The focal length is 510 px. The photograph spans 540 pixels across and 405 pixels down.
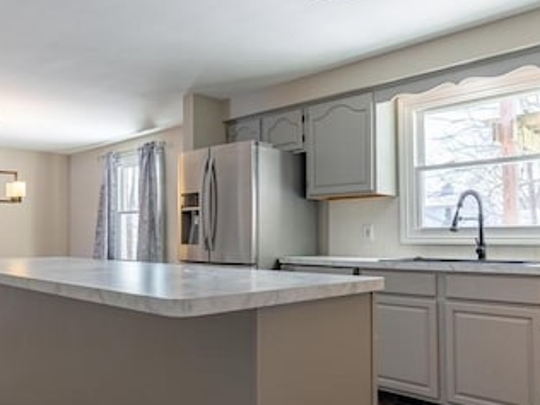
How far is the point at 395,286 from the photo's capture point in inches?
129

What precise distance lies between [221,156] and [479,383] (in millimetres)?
2312

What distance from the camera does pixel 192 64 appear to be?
3.71 meters

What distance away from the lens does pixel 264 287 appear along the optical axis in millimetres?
1406

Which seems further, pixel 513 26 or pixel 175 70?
pixel 175 70

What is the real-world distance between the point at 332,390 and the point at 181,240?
2949 mm

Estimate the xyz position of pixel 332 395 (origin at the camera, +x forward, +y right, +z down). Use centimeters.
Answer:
(163, 19, 61)

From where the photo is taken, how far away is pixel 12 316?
2.58 meters

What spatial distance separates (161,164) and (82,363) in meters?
3.70

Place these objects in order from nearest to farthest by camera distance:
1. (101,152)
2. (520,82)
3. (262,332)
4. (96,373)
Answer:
1. (262,332)
2. (96,373)
3. (520,82)
4. (101,152)

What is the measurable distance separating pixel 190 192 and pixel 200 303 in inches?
127

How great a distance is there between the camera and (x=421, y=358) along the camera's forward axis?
3.18m

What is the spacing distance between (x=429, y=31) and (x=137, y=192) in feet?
13.0

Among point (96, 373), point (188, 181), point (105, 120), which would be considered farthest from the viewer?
point (105, 120)

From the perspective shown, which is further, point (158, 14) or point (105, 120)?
point (105, 120)

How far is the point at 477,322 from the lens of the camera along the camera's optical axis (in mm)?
2986

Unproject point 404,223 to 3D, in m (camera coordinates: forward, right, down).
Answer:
(3.83, 0.94, 0.15)

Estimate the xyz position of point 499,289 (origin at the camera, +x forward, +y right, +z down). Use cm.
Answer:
(292, 121, 47)

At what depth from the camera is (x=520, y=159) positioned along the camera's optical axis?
3.41 metres

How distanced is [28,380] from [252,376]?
1609 mm

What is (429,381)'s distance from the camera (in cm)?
314

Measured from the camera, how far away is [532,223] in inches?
131

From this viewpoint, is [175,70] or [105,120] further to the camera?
[105,120]
